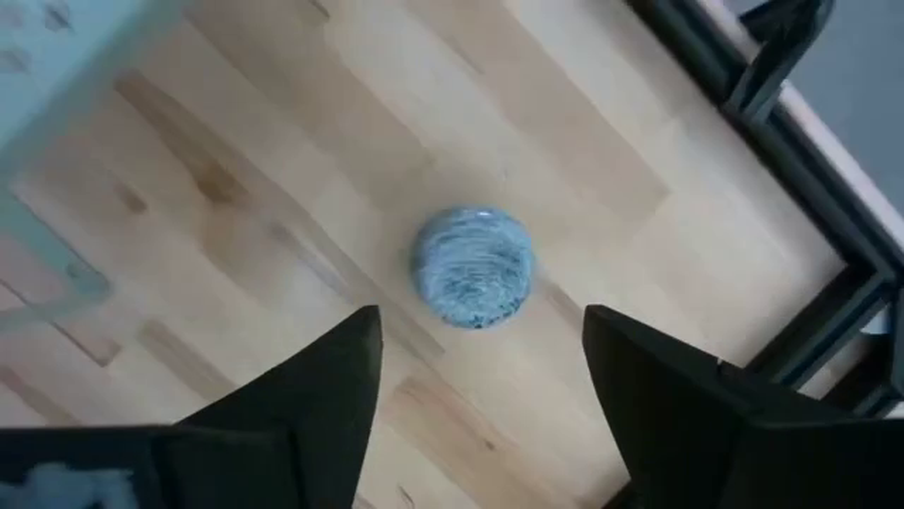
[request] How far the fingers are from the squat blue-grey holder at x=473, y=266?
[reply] 128 millimeters.
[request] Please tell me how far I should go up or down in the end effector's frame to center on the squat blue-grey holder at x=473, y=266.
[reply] Down by 35 millimeters.
